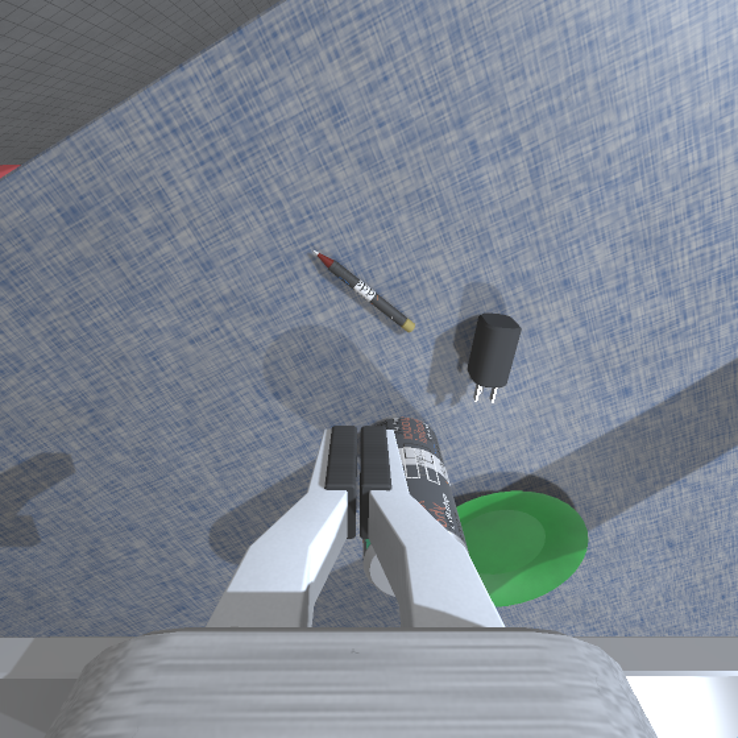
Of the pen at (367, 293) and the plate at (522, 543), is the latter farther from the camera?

Yes.

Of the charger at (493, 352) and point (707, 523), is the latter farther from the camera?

Yes.

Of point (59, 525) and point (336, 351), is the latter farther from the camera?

No.

